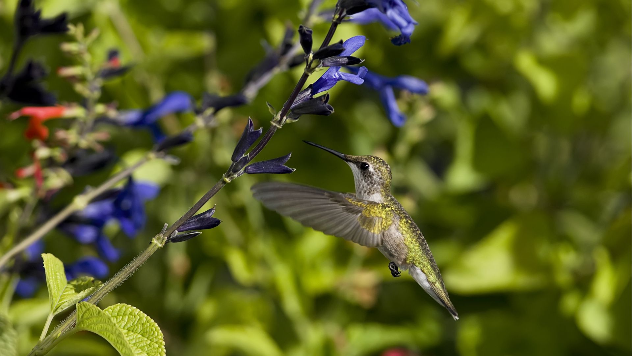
* **the hummingbird maximum length:** 9 cm.
* **the hummingbird depth:** 33 cm.
